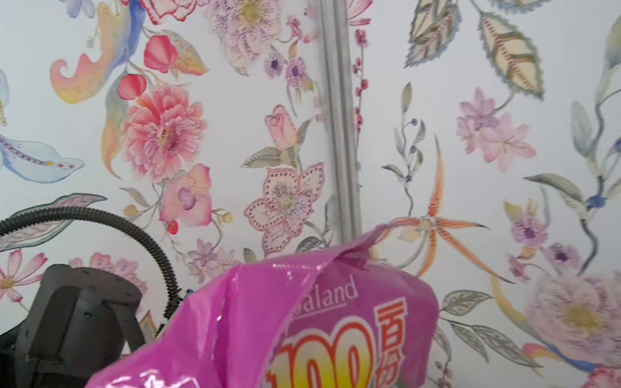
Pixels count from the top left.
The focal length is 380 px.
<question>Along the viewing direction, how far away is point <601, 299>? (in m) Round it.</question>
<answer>Approximately 0.47 meters</answer>
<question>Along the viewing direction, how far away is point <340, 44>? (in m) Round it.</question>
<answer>Approximately 0.63 meters</answer>
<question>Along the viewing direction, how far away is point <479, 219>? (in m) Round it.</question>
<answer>Approximately 0.55 meters</answer>
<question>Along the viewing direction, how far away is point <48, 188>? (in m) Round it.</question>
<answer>Approximately 0.45 meters</answer>
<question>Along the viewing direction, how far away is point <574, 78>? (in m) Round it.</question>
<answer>Approximately 0.43 meters</answer>
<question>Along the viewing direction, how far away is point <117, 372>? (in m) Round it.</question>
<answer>Approximately 0.09 meters</answer>
